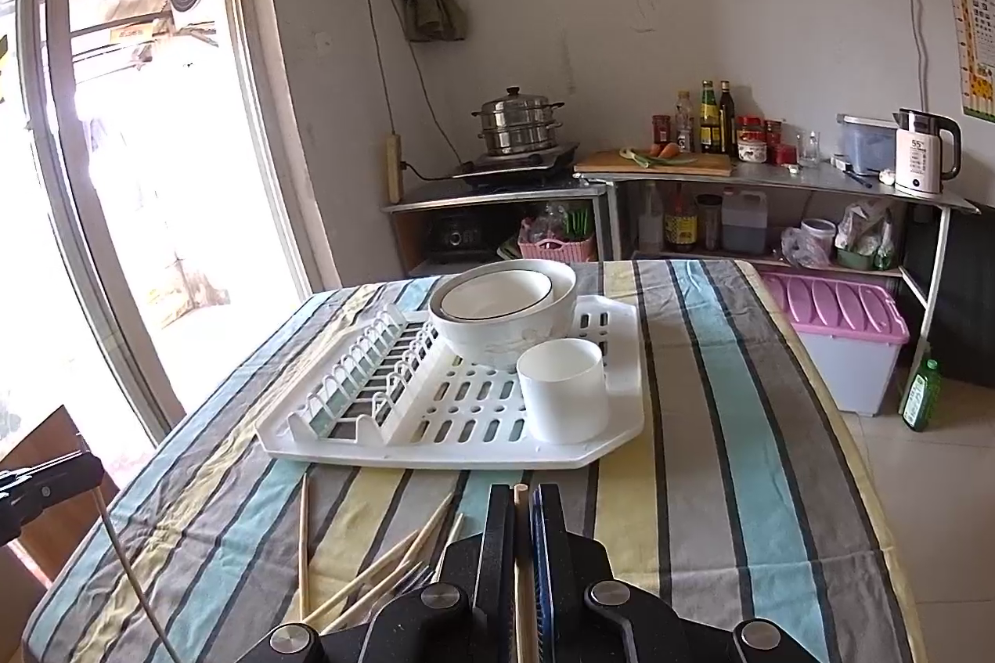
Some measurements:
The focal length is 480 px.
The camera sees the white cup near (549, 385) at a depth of 35.0cm.
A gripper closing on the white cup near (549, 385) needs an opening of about 6.4cm.
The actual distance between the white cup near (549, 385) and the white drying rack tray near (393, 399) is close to 19.8cm.
